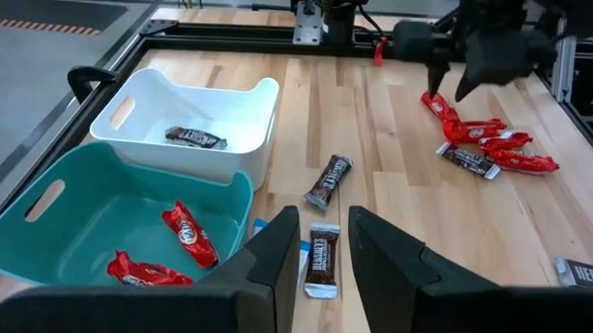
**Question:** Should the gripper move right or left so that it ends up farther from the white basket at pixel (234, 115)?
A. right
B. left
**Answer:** A

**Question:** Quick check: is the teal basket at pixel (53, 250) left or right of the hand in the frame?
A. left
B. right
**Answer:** A

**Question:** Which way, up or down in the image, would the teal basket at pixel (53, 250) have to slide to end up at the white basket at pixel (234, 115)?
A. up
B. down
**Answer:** A

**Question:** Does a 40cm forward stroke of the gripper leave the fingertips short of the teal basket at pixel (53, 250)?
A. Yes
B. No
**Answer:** B

